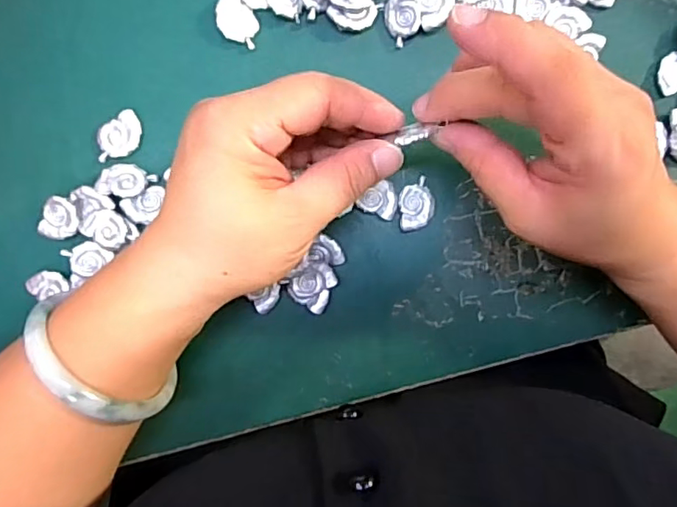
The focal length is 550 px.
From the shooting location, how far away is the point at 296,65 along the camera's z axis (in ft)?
0.949

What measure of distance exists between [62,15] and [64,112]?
0.161ft

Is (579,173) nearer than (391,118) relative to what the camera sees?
Yes

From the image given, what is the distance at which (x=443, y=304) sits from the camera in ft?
0.948

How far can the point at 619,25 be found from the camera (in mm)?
282

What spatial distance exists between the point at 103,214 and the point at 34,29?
10.1 centimetres

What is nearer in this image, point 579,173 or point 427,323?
point 579,173

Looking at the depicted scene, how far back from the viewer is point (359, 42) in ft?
0.937

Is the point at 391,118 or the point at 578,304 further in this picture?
the point at 578,304

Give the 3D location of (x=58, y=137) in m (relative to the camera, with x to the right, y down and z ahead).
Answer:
(-0.141, -0.059, 0.286)

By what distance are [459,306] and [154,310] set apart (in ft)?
0.504

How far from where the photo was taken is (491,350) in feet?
0.954

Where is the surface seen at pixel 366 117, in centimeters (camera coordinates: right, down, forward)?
(1.1, -5.4, 21.7)

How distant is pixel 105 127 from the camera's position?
28.4 centimetres

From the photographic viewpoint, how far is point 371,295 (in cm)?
29.0

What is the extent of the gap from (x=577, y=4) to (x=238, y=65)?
17.6cm

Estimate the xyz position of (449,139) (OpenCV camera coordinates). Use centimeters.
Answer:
(4.7, -4.8, 23.0)

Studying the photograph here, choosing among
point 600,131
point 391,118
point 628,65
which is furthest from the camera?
point 628,65

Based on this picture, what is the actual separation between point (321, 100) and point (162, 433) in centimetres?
18.8

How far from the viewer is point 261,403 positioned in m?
0.290

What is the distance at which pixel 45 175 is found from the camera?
11.39 inches

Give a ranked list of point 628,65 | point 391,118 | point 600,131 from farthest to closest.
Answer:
point 628,65, point 391,118, point 600,131

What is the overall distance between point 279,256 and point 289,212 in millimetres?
18
